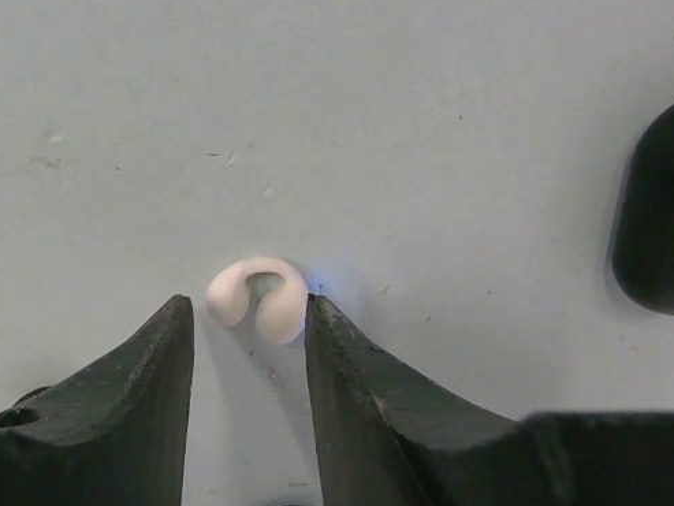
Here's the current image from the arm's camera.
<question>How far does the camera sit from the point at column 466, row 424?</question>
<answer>2.9 inches</answer>
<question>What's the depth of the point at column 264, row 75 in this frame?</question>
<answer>5.3 inches</answer>
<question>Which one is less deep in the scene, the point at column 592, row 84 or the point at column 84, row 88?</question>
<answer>The point at column 84, row 88</answer>
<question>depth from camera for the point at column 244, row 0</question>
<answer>4.9 inches</answer>
